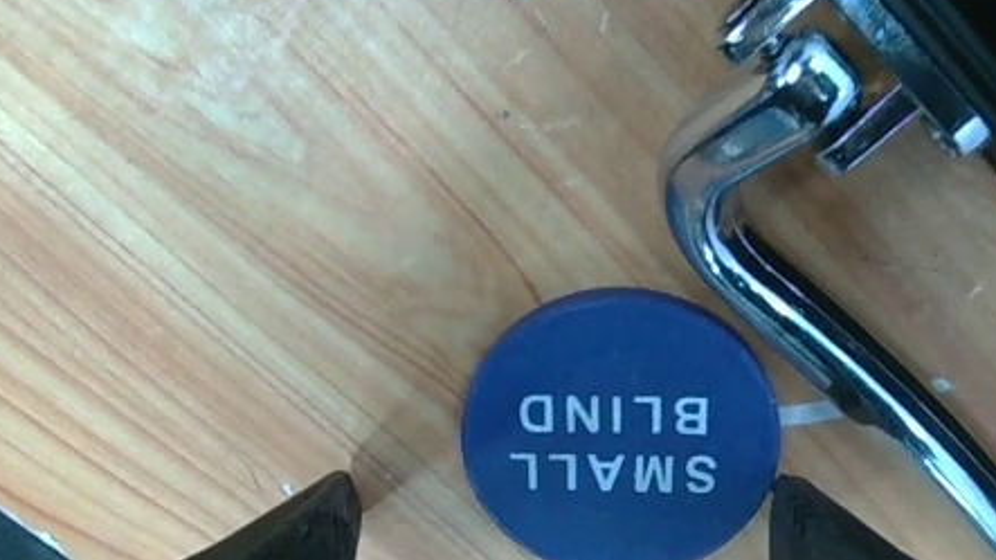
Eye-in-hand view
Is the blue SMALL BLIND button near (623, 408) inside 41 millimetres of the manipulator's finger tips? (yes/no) Yes.
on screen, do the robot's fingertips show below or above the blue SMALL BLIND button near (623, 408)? Below.
